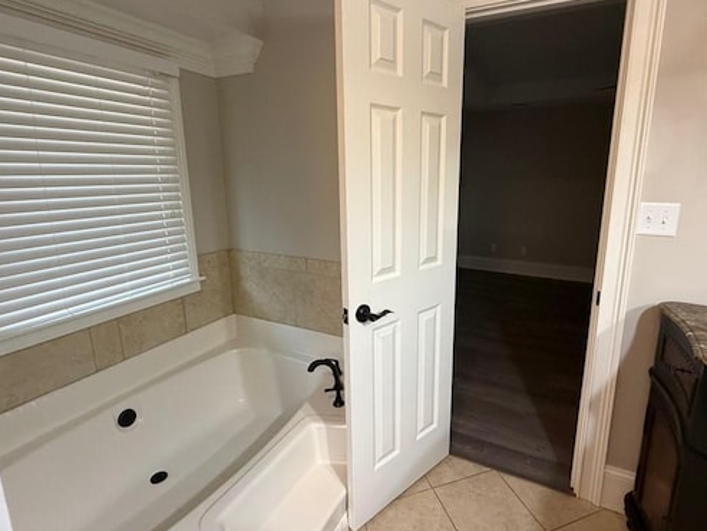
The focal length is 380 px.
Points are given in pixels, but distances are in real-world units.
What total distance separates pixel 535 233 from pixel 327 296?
3.73 m

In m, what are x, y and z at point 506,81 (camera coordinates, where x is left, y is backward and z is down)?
(-1.82, -4.27, -2.17)

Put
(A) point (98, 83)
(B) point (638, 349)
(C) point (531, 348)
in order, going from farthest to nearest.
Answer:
(C) point (531, 348), (A) point (98, 83), (B) point (638, 349)

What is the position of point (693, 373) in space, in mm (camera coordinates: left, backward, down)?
(-950, -1007, 300)

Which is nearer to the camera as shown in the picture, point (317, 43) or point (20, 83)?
point (20, 83)

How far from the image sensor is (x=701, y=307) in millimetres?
1232

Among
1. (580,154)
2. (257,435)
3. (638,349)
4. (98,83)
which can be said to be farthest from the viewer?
(580,154)

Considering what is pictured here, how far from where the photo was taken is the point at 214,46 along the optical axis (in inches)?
80.6

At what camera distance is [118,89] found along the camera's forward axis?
1767 mm

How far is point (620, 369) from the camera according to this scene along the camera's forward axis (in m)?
1.46

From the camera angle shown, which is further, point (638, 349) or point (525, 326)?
point (525, 326)

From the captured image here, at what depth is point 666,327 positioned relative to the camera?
1.24m

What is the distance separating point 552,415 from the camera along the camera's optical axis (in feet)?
7.14

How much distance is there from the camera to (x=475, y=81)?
4.11 metres

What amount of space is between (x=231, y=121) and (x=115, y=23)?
64 cm

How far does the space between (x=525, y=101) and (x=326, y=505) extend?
453cm

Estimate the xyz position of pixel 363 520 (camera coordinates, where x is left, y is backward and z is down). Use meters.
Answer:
(-0.05, -1.60, 1.02)

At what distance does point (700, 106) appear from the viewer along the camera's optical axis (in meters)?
1.13

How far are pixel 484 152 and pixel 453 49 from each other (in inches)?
151

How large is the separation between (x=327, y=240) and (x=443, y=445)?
3.90 ft

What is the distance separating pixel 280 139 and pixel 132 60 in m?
0.71

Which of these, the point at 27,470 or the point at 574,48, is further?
the point at 574,48

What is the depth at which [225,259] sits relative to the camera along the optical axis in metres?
2.40
